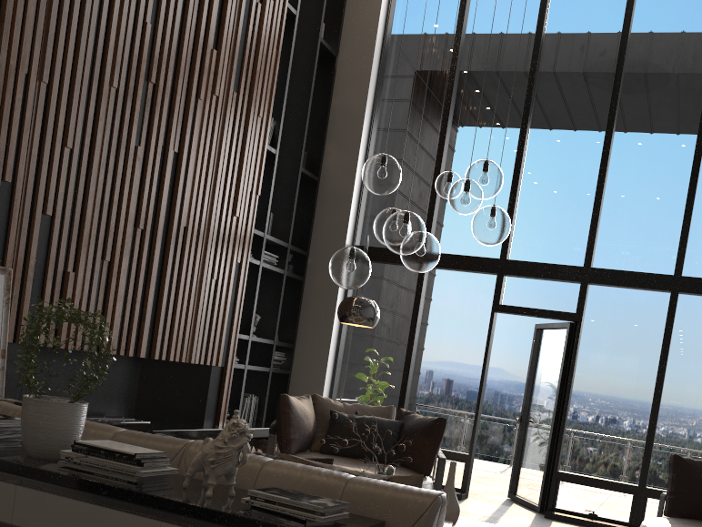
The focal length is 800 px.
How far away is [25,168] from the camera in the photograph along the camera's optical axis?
5.15m

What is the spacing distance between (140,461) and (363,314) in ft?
11.2

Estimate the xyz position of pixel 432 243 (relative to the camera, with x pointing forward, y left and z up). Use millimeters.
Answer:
(4604, -464, 108)

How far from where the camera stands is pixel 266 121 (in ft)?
25.2

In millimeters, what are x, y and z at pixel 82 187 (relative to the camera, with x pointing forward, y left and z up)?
(5579, 1788, 488)

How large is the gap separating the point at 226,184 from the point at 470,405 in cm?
334

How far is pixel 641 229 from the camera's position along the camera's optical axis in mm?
7891

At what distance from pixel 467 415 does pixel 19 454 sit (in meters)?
6.04

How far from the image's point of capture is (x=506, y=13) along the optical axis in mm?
8867

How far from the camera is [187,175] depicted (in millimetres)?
6638

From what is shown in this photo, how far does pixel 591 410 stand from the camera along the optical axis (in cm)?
774

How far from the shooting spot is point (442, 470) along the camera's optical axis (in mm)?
6329

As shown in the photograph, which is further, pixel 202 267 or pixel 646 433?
pixel 646 433

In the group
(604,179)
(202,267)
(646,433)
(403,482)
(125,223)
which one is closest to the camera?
(403,482)

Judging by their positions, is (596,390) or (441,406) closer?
(596,390)

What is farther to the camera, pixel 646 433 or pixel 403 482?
pixel 646 433

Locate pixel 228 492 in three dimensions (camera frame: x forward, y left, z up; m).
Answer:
(2.58, 0.41, -0.76)

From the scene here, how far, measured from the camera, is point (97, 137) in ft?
18.6

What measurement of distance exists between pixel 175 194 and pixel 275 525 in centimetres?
464

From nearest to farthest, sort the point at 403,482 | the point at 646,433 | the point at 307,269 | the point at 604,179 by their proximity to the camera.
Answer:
the point at 403,482
the point at 646,433
the point at 604,179
the point at 307,269

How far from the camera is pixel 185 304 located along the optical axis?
667cm

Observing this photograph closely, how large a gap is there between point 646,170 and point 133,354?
518cm

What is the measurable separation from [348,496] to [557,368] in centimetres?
595
